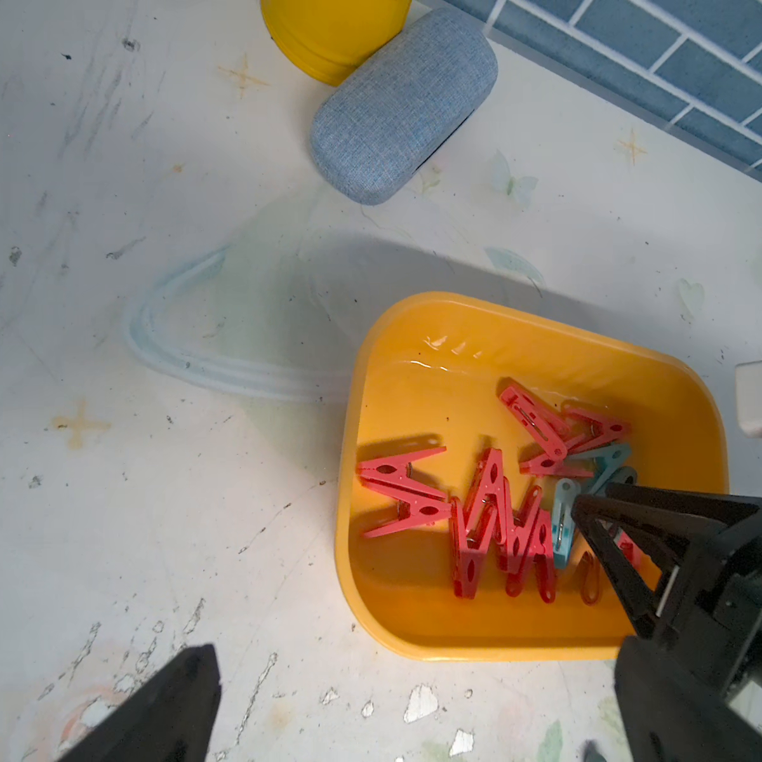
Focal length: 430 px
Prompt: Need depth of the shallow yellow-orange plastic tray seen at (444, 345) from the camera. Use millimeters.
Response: Maybe 267 millimetres.

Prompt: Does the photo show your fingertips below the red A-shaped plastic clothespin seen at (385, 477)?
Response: Yes.

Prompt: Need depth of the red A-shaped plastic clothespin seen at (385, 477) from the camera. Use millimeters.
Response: Maybe 249 millimetres.

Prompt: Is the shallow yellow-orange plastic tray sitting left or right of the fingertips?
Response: Should be right.

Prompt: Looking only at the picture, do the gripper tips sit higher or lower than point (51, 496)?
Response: The gripper tips are lower in the picture.

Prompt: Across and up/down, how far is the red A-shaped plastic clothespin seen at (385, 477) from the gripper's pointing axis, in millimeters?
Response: You'd move 19 millimetres to the left and 60 millimetres down.

